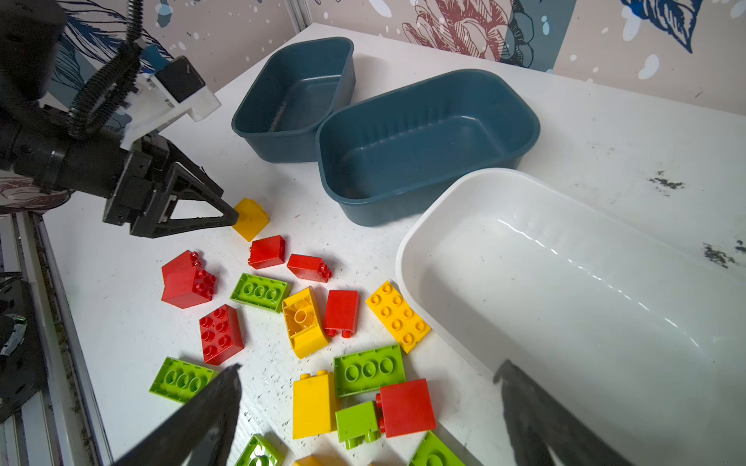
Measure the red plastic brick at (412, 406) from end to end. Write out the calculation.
True span ~ 3.8 cm
Opposite edges: (382, 413), (431, 403)
Span in the image = sqrt((431 - 382)**2 + (413 - 403)**2) = 50 px
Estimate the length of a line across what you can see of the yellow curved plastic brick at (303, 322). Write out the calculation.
True span ~ 3.3 cm
Opposite edges: (287, 328), (319, 318)
Span in the image = sqrt((319 - 287)**2 + (328 - 318)**2) = 34 px
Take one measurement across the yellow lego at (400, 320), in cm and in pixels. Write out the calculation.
True span ~ 6.1 cm
Opposite edges: (375, 292), (419, 341)
Span in the image = sqrt((419 - 375)**2 + (341 - 292)**2) = 66 px
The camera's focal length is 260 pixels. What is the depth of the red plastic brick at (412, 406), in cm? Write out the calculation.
Distance = focal length * true span / span in the image = 260 * 3.8 / 50 = 19.8 cm
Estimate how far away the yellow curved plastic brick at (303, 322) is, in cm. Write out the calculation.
Distance = focal length * true span / span in the image = 260 * 3.3 / 34 = 25.2 cm
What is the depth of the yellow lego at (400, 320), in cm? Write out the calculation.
Distance = focal length * true span / span in the image = 260 * 6.1 / 66 = 24.0 cm
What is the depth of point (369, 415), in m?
0.203
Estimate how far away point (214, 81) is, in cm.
64.8
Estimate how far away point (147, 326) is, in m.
0.320
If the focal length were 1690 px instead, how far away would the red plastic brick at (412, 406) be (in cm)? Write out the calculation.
Distance = focal length * true span / span in the image = 1690 * 3.8 / 50 = 128.4 cm
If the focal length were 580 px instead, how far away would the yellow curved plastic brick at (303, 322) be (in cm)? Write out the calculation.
Distance = focal length * true span / span in the image = 580 * 3.3 / 34 = 56.3 cm
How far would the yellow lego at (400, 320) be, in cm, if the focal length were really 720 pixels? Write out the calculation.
Distance = focal length * true span / span in the image = 720 * 6.1 / 66 = 66.5 cm
